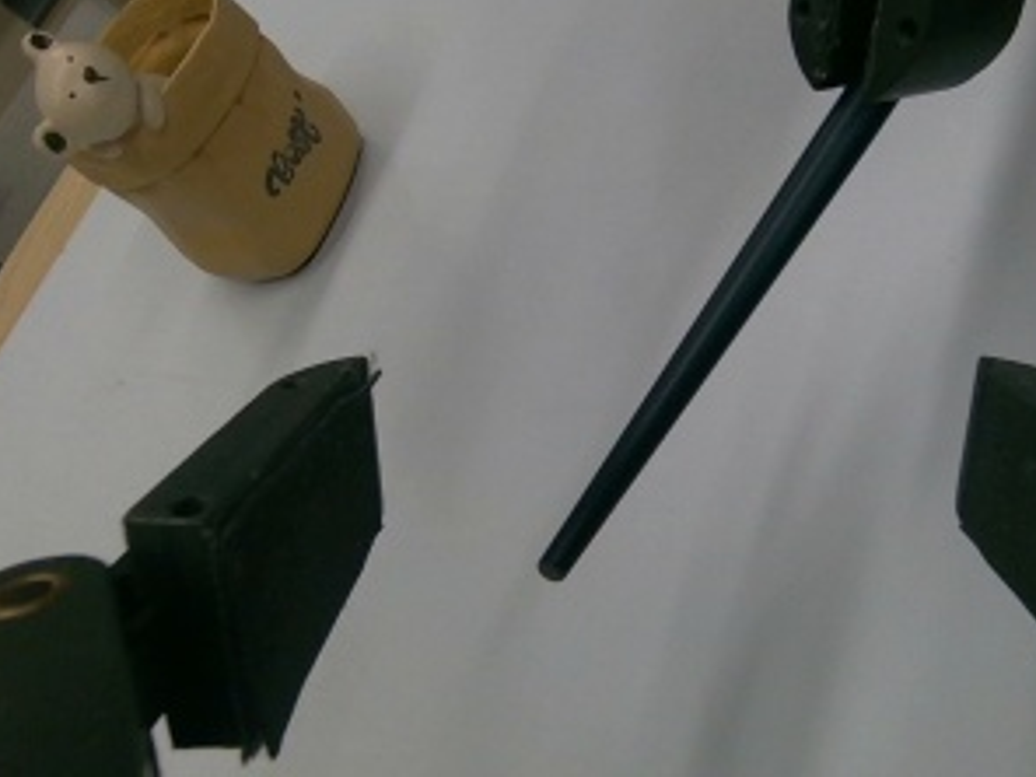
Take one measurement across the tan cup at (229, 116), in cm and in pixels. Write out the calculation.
Physical span ≈ 6.9 cm
Opposite edges: (151, 215), (278, 56)
Span in the image = √((278 - 151)² + (215 - 56)²) = 203 px
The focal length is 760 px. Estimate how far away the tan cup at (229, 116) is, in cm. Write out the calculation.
Distance from the camera = focal length × physical span / span in the image = 760 × 6.9 / 203 = 25.8 cm
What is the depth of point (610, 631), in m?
0.188
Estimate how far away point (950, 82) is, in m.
0.110
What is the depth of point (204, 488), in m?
0.069
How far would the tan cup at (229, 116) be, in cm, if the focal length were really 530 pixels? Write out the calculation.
Distance from the camera = focal length × physical span / span in the image = 530 × 6.9 / 203 = 18.0 cm
